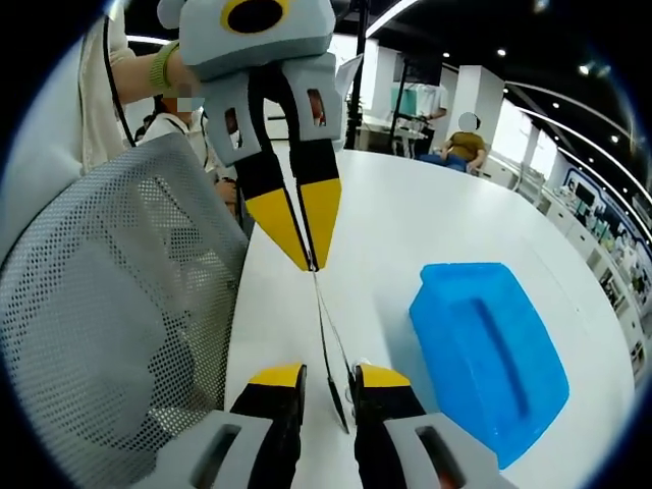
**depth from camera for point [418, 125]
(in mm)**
1834

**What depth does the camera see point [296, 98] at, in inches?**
3.3

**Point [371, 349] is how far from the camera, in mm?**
161

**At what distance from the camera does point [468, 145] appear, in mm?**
1614

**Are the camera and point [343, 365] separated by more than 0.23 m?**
No.

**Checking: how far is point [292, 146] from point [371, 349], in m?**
0.154

